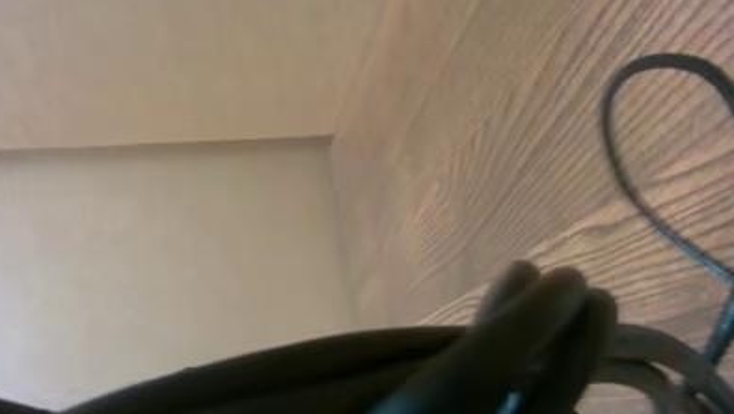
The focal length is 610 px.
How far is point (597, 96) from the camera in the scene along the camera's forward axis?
370mm

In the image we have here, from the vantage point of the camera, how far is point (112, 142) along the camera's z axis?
98.0 cm

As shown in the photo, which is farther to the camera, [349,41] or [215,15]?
[349,41]

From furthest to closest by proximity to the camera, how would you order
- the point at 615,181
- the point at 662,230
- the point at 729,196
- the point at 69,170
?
the point at 69,170
the point at 615,181
the point at 662,230
the point at 729,196

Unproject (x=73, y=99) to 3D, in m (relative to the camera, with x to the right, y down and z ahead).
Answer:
(-0.413, -0.151, 0.846)

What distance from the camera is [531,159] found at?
451 millimetres

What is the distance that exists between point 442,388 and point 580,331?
23 mm

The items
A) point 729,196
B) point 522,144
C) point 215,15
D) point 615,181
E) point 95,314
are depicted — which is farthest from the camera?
point 95,314

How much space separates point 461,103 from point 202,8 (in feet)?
1.125

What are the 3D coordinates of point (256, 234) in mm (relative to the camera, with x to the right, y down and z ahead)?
(-197, 47, 1082)

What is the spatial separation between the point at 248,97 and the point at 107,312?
41.8cm

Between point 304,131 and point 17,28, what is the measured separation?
1.557 ft

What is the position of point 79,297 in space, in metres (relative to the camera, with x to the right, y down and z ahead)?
(-0.464, 0.145, 0.984)

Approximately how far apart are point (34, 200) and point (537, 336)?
3.639 feet

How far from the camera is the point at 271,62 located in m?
0.836

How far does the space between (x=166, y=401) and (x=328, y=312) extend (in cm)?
100.3

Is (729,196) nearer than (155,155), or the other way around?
(729,196)

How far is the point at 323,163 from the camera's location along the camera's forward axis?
1155 mm

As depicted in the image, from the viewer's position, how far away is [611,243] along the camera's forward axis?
374 mm

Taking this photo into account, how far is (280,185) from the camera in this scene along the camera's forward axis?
3.688 ft

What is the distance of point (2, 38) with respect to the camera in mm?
697

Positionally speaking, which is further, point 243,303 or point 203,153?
point 203,153

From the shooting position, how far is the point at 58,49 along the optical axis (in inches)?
28.80
